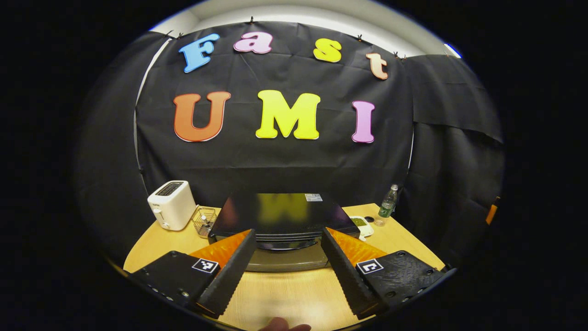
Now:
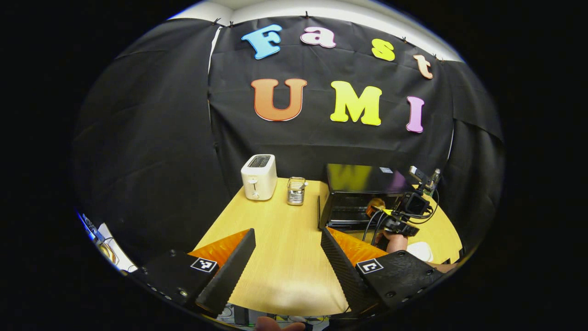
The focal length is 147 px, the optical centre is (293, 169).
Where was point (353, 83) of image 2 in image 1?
[285, 92]
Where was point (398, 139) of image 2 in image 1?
[343, 153]
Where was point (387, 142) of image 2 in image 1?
[329, 158]
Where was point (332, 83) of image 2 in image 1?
[260, 94]
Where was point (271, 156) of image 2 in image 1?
[184, 183]
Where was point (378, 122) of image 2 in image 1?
[316, 135]
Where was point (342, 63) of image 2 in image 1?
[274, 69]
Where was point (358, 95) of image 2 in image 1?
[290, 105]
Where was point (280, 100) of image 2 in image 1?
[200, 118]
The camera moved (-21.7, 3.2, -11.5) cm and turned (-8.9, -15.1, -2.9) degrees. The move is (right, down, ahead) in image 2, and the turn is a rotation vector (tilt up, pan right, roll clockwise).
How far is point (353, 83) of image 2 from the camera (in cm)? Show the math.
Same point in image 1: (285, 92)
Lens distortion: too large to triangulate
Depth ≈ 68.7 cm
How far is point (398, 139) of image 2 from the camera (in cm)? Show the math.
Same point in image 1: (343, 153)
Lens distortion: too large to triangulate
Depth ≈ 75.8 cm
